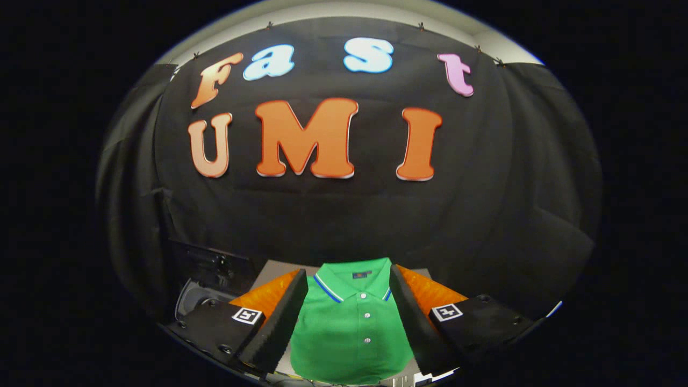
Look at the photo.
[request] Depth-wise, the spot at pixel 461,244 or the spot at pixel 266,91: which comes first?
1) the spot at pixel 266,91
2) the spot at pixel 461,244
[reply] 1) the spot at pixel 266,91
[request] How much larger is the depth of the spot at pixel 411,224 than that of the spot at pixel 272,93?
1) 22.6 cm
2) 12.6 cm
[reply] 1) 22.6 cm
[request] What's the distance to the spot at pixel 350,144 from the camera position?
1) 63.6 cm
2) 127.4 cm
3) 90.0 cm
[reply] 1) 63.6 cm
